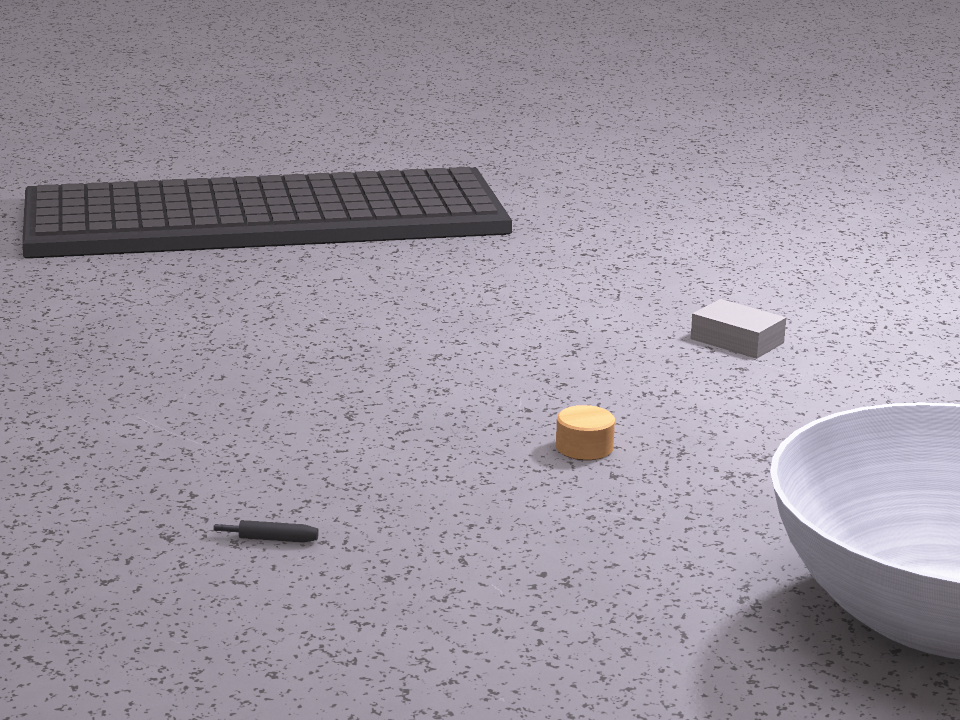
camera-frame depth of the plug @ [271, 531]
96.1 cm
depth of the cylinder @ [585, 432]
105.1 cm
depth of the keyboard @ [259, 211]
139.7 cm
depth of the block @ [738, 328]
120.2 cm
